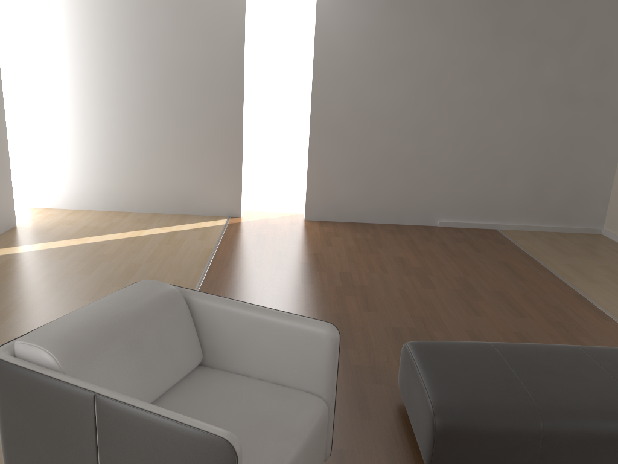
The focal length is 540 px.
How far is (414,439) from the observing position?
2405 millimetres

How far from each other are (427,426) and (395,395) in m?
0.62

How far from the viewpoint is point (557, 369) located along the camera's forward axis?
238 centimetres

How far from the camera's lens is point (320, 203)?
5.91 m

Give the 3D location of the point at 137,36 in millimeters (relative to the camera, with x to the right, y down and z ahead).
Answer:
(-1725, -1961, 5376)

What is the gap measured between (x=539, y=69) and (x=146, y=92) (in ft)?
13.4

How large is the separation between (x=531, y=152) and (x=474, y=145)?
2.12 feet

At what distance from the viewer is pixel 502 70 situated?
5.57 metres

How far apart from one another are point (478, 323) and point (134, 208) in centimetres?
390

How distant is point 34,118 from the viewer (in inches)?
219

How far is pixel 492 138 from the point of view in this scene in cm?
576

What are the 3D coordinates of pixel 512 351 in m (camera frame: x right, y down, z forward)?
(0.96, 0.56, 2.52)

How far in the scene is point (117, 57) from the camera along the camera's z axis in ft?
17.8

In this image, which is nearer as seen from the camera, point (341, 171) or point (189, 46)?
point (189, 46)

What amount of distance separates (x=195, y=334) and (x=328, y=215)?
153 inches

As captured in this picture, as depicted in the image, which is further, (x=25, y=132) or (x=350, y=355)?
(x=25, y=132)

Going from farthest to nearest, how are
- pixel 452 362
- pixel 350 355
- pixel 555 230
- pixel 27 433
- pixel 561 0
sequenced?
pixel 555 230, pixel 561 0, pixel 350 355, pixel 452 362, pixel 27 433

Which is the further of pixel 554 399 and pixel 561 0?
pixel 561 0

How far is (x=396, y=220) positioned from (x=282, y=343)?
13.5 feet

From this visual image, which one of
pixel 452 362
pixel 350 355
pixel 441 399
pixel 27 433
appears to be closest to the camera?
pixel 27 433

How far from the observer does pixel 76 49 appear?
540 centimetres

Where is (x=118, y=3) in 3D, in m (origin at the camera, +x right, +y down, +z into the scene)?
(-1.88, -2.26, 5.29)

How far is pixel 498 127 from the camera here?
5731 millimetres
